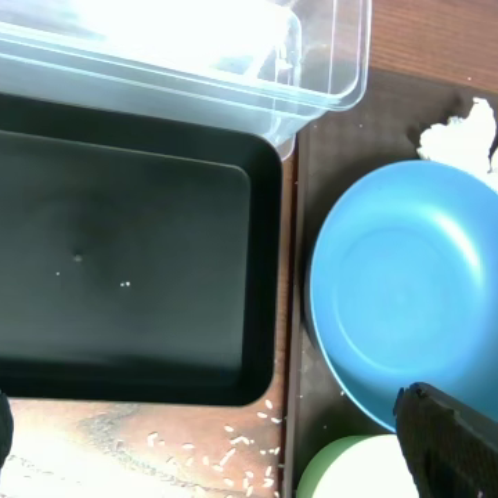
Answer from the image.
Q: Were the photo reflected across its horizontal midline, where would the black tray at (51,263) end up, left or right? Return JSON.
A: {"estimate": "left"}
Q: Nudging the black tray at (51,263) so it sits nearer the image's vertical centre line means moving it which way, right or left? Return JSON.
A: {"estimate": "right"}
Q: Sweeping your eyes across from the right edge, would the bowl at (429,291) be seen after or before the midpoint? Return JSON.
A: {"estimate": "before"}
